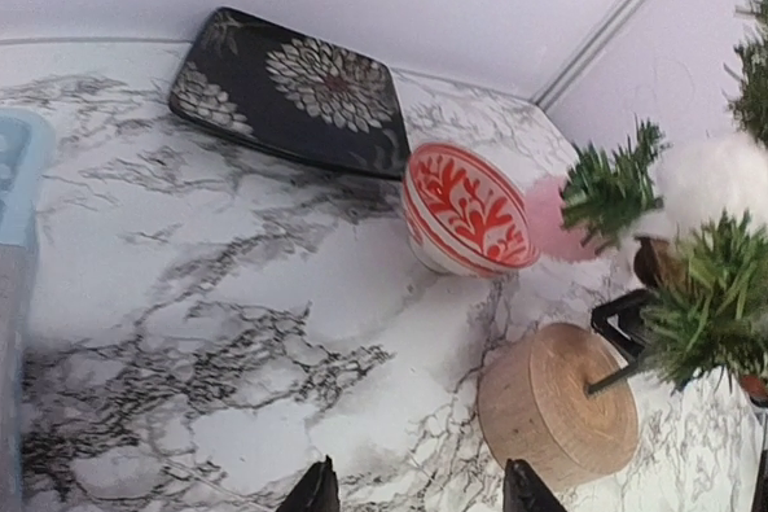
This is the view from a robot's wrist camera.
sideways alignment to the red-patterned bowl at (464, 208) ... Right by 4 centimetres
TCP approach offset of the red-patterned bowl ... 27 centimetres
